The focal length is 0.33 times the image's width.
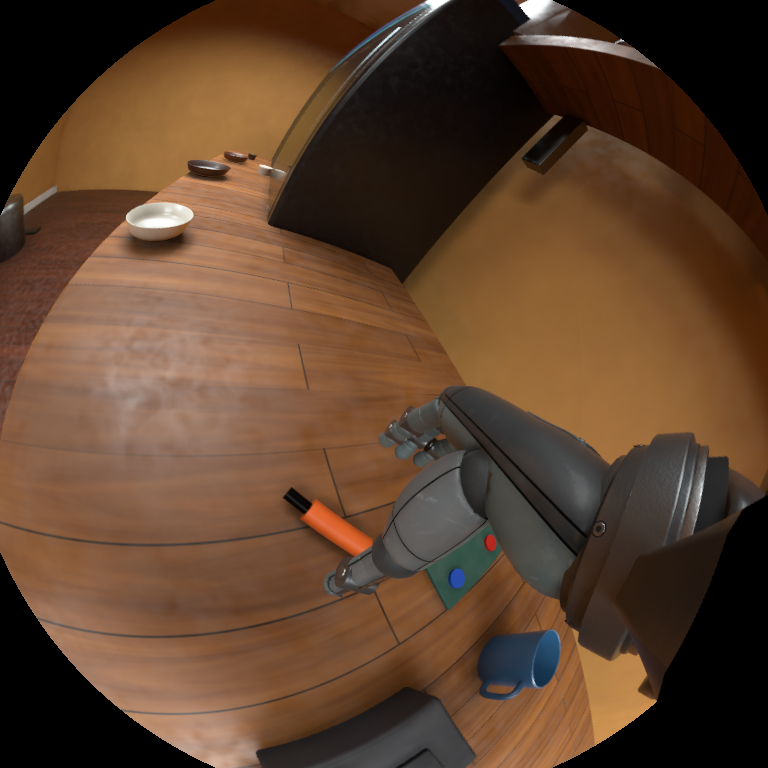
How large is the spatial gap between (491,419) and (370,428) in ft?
0.963

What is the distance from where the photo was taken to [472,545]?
0.324 meters

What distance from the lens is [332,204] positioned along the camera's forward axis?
0.614m

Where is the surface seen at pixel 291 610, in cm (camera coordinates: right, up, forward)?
(-8.9, -21.9, 16.2)

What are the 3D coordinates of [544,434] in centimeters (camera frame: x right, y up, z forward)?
(5.1, -1.6, 6.8)

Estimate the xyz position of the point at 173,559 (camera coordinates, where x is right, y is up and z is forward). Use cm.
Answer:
(-18.9, -15.7, 13.0)

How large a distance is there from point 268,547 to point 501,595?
1.263ft

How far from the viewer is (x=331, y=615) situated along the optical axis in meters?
0.177

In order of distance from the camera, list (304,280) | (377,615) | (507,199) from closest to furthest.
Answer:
(377,615) < (304,280) < (507,199)

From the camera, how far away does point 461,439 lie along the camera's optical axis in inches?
3.95

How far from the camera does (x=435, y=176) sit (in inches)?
24.24

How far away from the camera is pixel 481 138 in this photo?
0.502 metres

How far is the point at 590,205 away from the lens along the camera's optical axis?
480 millimetres

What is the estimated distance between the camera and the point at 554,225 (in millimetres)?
597

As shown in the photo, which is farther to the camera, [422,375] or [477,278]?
[477,278]

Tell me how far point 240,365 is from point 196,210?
1.883 feet

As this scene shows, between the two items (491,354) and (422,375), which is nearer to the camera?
(422,375)

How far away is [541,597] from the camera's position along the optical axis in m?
0.324

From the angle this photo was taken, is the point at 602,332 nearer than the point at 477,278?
Yes

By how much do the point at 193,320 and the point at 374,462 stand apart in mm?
337

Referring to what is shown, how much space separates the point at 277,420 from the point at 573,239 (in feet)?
3.069

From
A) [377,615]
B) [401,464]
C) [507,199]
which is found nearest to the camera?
[377,615]

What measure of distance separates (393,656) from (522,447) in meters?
0.308
